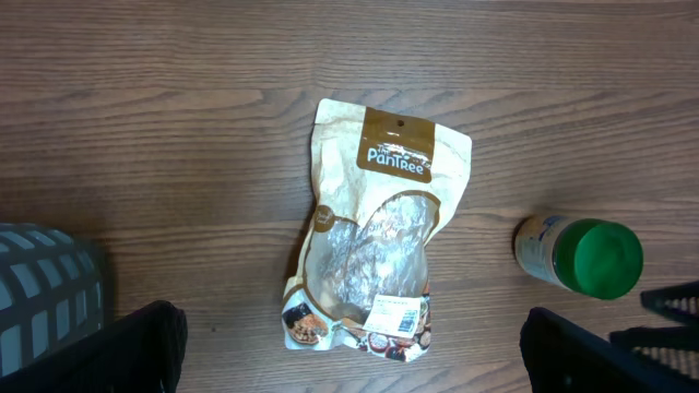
Q1. Need the left-right offset of the green cap wrt the fingertips. (in centimetres)
A1. 19.6 cm to the right

Q2. Does the end effector need a leftward or rightward shift to align with the white label sticker at (x=394, y=316)?
A2. right

Q3. how far away is the white label sticker at (x=394, y=316) from the camera in this shot
(in centimetres)
A3. approx. 31.0 cm

